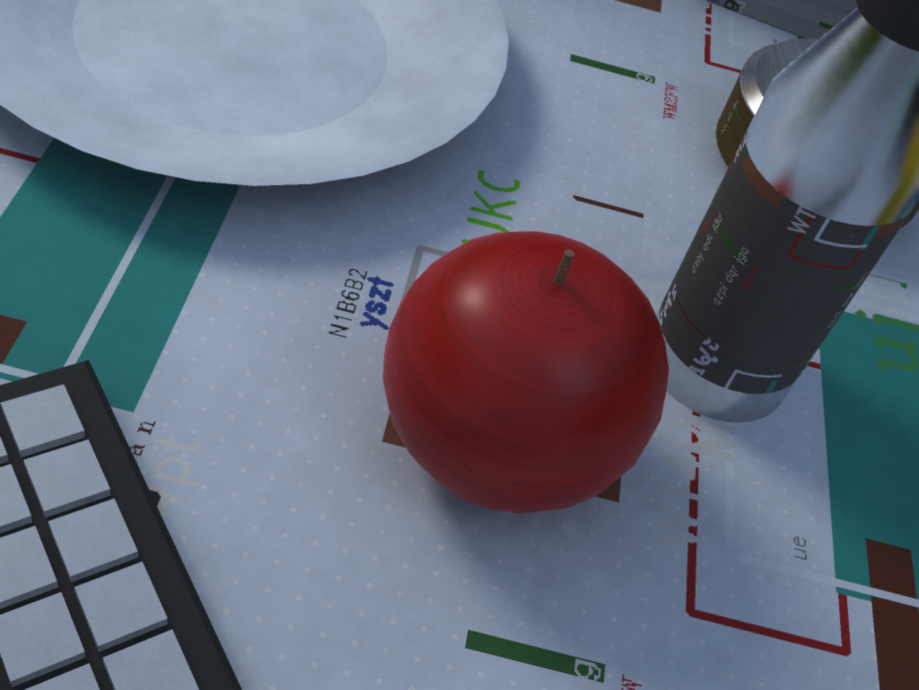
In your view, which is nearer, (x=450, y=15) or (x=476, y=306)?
(x=476, y=306)

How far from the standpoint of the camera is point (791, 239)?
0.965 feet

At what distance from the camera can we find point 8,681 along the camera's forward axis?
0.794 ft

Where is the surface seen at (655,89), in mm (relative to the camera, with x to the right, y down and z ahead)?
(81, -106, 462)

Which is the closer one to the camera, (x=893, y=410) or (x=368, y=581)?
(x=368, y=581)

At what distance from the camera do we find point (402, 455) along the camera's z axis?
31.8 cm

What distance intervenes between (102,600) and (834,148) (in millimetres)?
205

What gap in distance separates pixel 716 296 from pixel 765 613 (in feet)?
0.29

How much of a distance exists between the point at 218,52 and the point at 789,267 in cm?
22.9

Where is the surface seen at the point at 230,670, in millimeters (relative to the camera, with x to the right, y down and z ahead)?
(-52, 74, 255)

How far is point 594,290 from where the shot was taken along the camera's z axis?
0.906 ft

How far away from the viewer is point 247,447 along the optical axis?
1.015 ft

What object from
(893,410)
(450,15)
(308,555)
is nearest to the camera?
(308,555)

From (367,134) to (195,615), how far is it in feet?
0.62

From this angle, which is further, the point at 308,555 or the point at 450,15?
the point at 450,15

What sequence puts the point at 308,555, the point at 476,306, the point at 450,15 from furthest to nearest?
1. the point at 450,15
2. the point at 308,555
3. the point at 476,306

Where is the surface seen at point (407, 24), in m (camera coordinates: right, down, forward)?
(-0.021, -0.127, 0.443)

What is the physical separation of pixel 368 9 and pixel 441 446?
241 millimetres

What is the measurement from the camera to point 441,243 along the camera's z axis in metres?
0.38

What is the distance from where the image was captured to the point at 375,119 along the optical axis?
0.40 metres

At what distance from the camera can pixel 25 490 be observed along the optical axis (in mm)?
272

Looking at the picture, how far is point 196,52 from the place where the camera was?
0.41 metres

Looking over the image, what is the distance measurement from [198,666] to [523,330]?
0.11m
